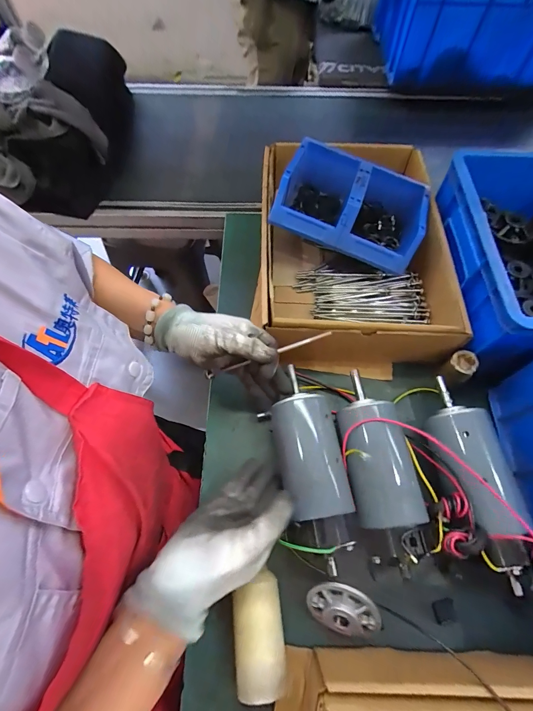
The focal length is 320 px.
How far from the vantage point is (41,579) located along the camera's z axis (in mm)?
192

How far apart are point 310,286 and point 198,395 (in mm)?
830

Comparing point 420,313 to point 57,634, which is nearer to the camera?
point 57,634

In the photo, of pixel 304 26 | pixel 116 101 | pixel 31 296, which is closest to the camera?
pixel 31 296

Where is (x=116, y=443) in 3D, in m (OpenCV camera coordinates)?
(-0.122, 0.071, 0.261)

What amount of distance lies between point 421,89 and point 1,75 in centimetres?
98.5

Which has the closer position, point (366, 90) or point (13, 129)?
point (13, 129)

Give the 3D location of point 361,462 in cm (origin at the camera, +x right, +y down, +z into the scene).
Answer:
(10.8, 12.1, 36.3)

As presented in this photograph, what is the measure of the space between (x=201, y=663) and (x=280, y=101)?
114.5cm

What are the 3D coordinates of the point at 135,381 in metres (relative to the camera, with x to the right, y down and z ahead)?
(-0.124, 0.024, 0.305)

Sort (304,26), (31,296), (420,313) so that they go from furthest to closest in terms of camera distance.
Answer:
(304,26) > (420,313) > (31,296)

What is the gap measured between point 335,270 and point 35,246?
0.406 m

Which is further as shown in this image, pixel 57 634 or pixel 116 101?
pixel 116 101

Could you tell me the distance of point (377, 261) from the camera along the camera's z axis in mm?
469

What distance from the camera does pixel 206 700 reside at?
1.036 feet

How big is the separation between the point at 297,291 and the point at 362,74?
0.760 m

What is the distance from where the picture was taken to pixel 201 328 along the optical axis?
347mm

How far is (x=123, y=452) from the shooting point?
266 mm

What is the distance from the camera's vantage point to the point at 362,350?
0.459 metres

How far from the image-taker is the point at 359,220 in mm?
527

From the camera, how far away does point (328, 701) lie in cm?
25.1

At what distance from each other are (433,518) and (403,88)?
1.005 metres

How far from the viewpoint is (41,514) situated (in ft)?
0.649
